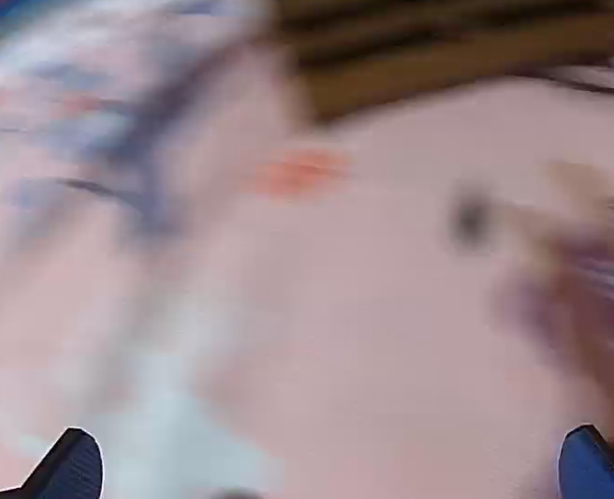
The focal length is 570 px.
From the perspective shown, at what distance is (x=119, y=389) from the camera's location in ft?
0.527

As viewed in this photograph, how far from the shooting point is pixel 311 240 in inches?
7.07

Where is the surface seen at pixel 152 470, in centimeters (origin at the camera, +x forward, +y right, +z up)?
(13.9, -4.2, -5.9)

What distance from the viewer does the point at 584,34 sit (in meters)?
0.195

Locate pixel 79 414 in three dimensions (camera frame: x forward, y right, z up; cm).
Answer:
(15.8, -7.0, -5.0)

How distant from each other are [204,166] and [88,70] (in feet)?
0.591

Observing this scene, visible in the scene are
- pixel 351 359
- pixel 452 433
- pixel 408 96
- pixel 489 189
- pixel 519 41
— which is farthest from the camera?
pixel 408 96

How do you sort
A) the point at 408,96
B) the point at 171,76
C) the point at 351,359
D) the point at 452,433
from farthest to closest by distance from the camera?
1. the point at 171,76
2. the point at 408,96
3. the point at 351,359
4. the point at 452,433

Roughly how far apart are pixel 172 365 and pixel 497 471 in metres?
0.096

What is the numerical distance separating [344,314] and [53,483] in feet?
0.300

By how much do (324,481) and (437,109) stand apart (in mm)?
143

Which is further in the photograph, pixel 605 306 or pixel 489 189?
pixel 489 189

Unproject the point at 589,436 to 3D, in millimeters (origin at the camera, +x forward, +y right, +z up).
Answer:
(98, 56, -37)

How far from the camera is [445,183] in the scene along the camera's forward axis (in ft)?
0.591

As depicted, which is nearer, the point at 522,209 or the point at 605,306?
the point at 605,306

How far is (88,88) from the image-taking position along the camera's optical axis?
321mm

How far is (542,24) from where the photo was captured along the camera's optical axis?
0.192 meters

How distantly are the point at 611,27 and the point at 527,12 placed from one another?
38mm

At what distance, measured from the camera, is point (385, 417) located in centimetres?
13.3

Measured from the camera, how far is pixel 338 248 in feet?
0.569

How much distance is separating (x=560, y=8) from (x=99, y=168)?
208mm

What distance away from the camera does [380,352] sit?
0.477ft

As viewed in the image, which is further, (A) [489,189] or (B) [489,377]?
(A) [489,189]
